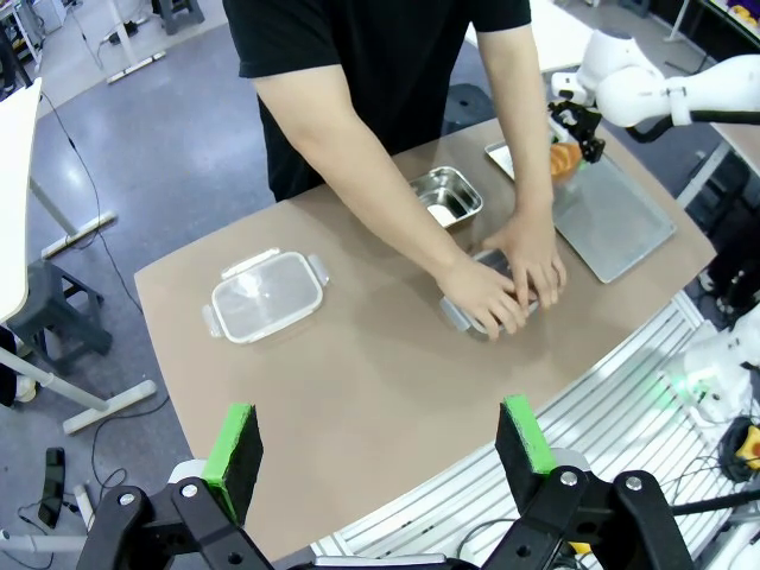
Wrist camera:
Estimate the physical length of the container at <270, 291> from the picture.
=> 0.235m
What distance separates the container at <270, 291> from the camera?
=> 0.758m
